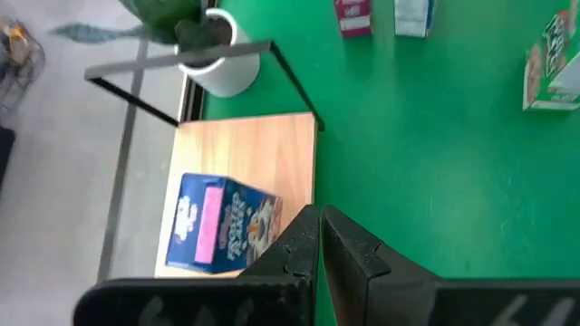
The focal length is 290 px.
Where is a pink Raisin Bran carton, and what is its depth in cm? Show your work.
Pixel: (353, 30)
Edges: (338, 18), (370, 17)
Size in the image = sqrt((370 - 338)^2 + (18 - 17)^2) = 32 px
Real size ≈ 3.9 cm
Distance = focal length * real size / size in the image = 290 * 3.9 / 32 = 35.3 cm
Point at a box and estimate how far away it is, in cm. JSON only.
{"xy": [227, 222], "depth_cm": 22.5}
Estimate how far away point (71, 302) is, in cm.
149.8
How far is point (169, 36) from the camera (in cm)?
32.0
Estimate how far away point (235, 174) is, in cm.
35.8
